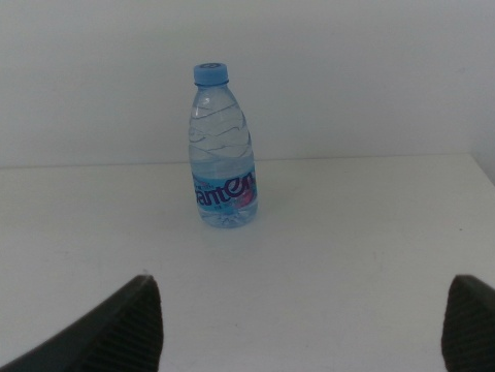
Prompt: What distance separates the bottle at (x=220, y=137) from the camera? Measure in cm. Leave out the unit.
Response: 45.3

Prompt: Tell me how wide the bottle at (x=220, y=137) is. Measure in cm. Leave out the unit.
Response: 6.2

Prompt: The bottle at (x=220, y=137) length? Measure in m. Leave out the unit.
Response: 0.168

